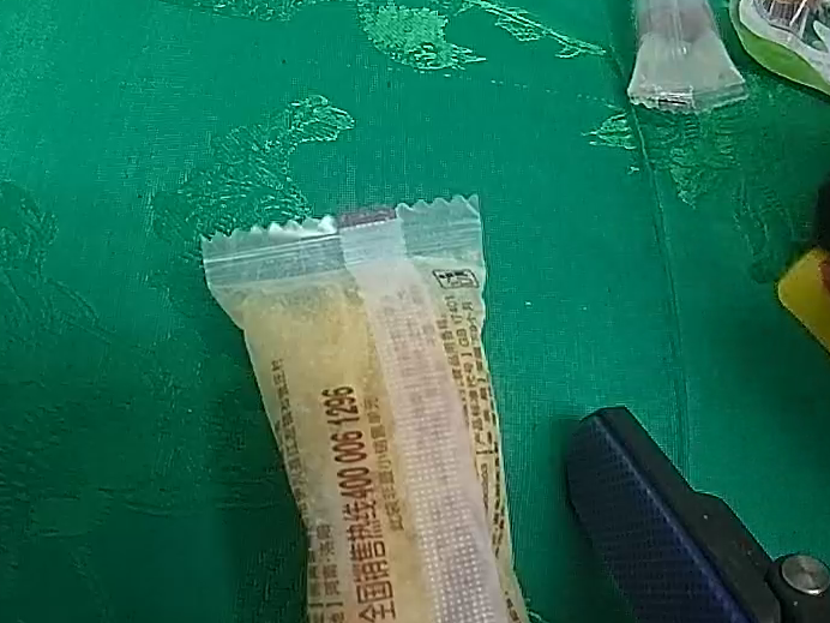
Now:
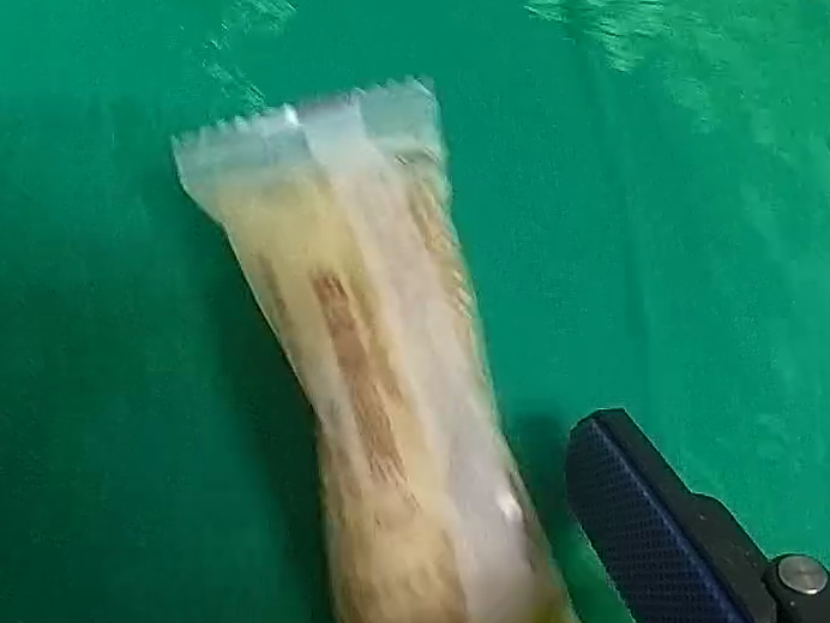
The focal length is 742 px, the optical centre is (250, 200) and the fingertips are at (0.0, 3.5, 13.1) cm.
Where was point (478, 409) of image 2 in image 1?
[487, 547]
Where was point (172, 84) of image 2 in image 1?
[216, 182]
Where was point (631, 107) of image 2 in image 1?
[691, 242]
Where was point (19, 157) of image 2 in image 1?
[50, 238]
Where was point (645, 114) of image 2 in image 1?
[706, 250]
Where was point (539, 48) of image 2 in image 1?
[600, 176]
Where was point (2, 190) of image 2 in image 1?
[29, 268]
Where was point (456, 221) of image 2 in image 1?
[489, 347]
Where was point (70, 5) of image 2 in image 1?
[126, 93]
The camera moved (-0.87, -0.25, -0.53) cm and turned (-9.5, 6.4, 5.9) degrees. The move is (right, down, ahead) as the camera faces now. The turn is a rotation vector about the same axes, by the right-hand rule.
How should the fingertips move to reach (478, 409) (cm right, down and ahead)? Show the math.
Match in image 1: (487, 547)
Lens distortion: too large to triangulate
Depth ≈ 10.5 cm
Right of the camera ≈ 3.4 cm
Down from the camera ≈ 3.2 cm
Offset = (right, down, depth) - fingertips = (3.4, 3.2, 10.5) - (0.0, 3.5, 13.1) = (3.4, -0.3, -2.6) cm
Is that point where the fingertips would close? maybe
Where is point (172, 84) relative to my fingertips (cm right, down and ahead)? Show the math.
Match in image 1: (216, 182)
Lens distortion: small
Without the rotation = (216, 182) rotated by (9.5, -6.4, -5.9) degrees = (123, 64)
Shift in x = 123 - 172 = -49 px
Pixels from centre = 123 - 250 = -127 px
Depth = (focal length * move right - pixels from centre * move ahead) / shift = (742 * (-0.87) - (-127) * (-0.53)) / (-49) = (-645.54 - 67.31) / (-49) = -712.85 / (-49) = 14.5 cm
Right of the camera = (x - centre x) * depth / focal length = (172 - 250) * 14.5 / 742 = -1.5 cm
Down from the camera = (y - centre y) * depth / focal length = (84 - 200) * 14.5 / 742 = -2.3 cm
Offset = (right, down, depth) - fingertips = (-1.5, -2.3, 14.5) - (0.0, 3.5, 13.1) = (-1.5, -5.8, 1.4) cm
Is that point where the fingertips would close? no
